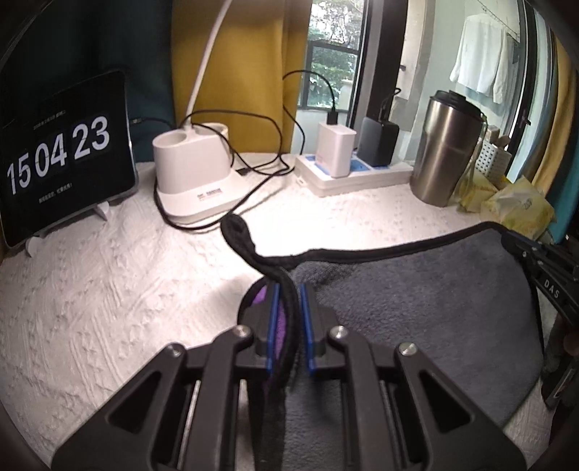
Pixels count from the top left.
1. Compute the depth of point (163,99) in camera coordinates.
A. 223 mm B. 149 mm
A
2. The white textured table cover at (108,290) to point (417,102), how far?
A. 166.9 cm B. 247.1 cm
B
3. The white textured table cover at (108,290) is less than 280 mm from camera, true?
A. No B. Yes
B
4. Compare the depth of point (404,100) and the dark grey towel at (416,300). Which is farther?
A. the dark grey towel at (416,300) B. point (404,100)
B
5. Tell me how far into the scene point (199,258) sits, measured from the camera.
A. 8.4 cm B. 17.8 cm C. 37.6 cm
B
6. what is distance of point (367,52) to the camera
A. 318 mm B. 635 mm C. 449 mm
A
